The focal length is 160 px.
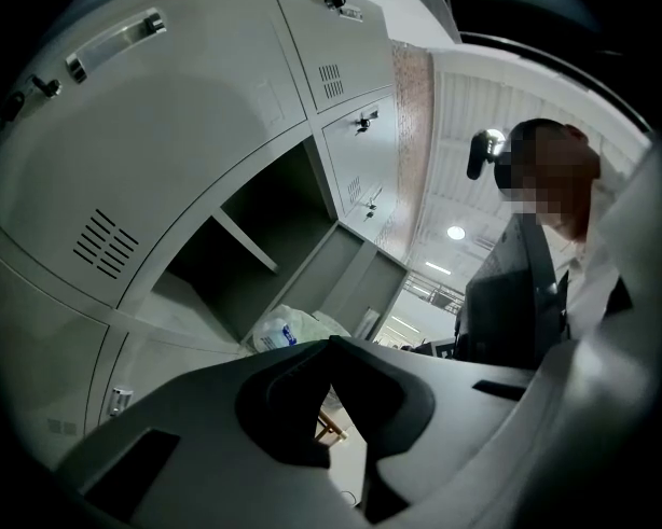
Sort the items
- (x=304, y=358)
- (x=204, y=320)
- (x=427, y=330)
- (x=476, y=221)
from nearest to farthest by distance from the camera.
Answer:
(x=304, y=358)
(x=204, y=320)
(x=476, y=221)
(x=427, y=330)

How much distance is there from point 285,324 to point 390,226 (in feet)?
8.563

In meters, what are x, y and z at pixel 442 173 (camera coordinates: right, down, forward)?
(2.813, -2.258, 3.303)

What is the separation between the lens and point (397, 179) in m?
0.737

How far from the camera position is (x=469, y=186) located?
3.065m

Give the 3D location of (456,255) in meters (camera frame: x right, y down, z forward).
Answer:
(4.300, -0.274, 4.791)

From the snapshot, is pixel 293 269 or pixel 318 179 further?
pixel 293 269

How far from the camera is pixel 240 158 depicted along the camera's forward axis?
18.9cm

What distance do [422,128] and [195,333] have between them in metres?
3.385

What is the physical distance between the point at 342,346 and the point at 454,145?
14.641 ft

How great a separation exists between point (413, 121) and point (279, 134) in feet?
8.171

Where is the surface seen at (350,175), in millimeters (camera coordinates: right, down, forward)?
(56, -250, 417)

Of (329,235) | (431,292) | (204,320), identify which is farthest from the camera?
(431,292)

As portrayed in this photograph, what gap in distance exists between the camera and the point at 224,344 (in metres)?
0.303

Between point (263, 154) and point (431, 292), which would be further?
point (431, 292)

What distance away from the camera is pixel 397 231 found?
299.1cm

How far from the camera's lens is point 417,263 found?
5.685 metres

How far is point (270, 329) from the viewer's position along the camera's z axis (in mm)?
174

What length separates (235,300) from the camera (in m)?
0.425

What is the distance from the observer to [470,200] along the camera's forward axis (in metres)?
3.299

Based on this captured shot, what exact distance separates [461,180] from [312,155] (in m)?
4.654

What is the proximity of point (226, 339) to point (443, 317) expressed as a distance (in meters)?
5.265
